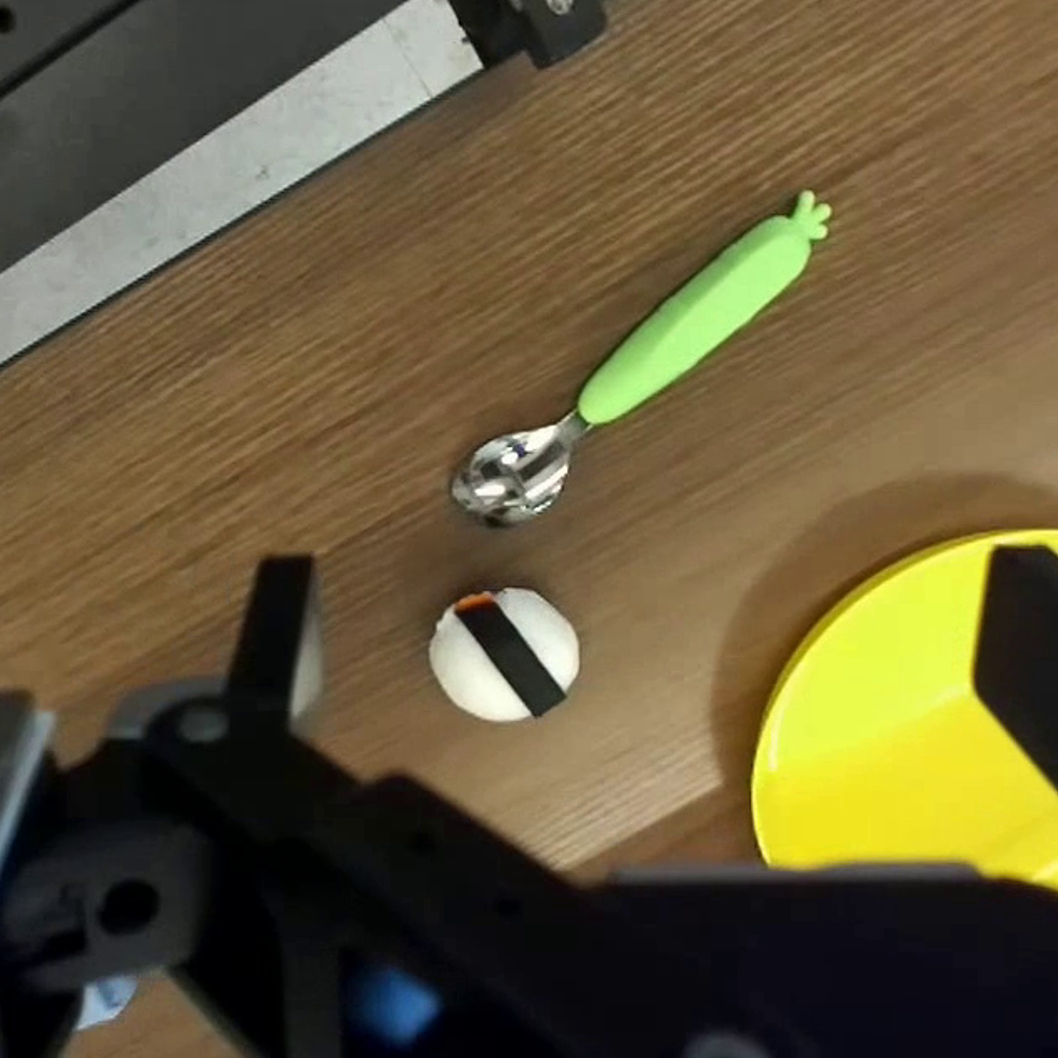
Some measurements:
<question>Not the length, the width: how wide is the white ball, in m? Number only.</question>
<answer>0.051</answer>
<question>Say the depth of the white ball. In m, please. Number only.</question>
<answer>0.414</answer>
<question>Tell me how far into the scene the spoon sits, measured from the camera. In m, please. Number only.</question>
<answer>0.410</answer>
